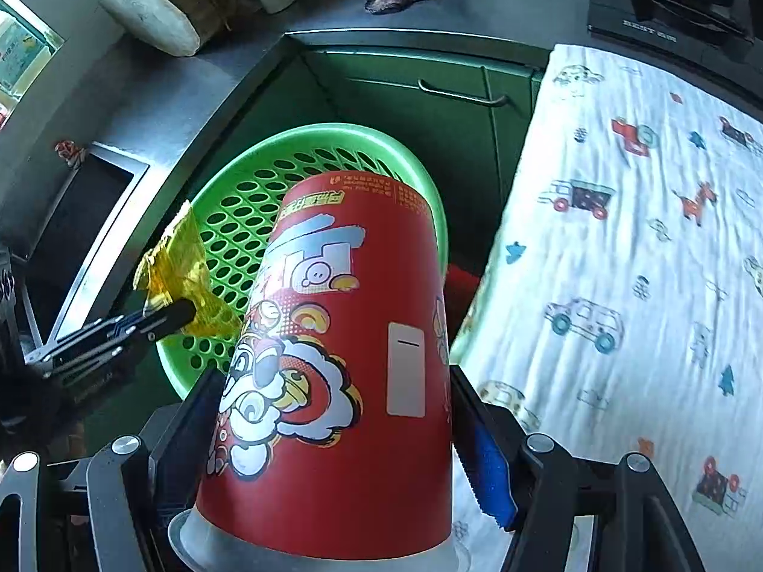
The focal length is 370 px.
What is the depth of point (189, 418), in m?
0.083
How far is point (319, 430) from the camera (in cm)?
7.6
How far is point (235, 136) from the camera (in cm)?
52.7
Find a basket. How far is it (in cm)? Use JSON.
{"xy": [238, 204], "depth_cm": 38.2}
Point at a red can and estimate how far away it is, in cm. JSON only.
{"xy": [329, 460], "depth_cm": 7.2}
